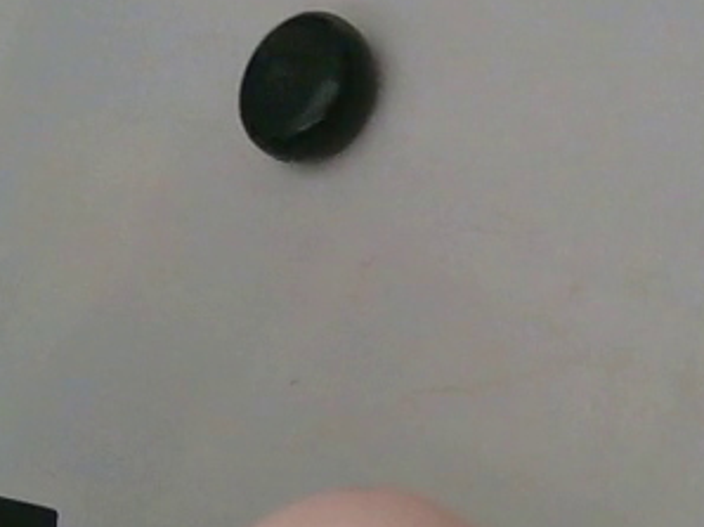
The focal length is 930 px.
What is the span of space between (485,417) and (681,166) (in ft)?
0.267

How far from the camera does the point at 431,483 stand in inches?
9.69

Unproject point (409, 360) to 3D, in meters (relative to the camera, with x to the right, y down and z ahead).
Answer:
(0.017, 0.028, 0.262)

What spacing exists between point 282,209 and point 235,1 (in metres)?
0.095

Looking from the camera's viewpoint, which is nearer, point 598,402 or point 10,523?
point 10,523

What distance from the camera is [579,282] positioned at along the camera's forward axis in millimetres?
235

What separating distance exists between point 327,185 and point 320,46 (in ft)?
0.143

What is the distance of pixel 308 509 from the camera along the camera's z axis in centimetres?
12.5

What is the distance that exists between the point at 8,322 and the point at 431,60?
21.4 centimetres

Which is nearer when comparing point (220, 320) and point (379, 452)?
point (379, 452)

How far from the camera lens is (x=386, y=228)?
0.280 metres

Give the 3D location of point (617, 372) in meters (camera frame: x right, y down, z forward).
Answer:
(0.065, 0.027, 0.222)

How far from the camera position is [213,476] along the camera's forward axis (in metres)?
0.296

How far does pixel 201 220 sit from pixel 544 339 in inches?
5.70

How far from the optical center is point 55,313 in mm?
373

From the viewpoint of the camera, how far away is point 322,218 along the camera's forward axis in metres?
0.297

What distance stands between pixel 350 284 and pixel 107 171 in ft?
0.465

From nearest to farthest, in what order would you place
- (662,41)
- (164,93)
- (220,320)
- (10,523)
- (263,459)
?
(10,523) → (662,41) → (263,459) → (220,320) → (164,93)

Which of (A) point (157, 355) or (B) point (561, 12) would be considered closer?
(B) point (561, 12)

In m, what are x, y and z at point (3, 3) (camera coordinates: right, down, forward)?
(-0.169, -0.126, 0.469)

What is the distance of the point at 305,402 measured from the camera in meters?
0.281

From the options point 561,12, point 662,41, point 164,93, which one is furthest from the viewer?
point 164,93

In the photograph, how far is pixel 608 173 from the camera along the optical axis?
23.9 cm
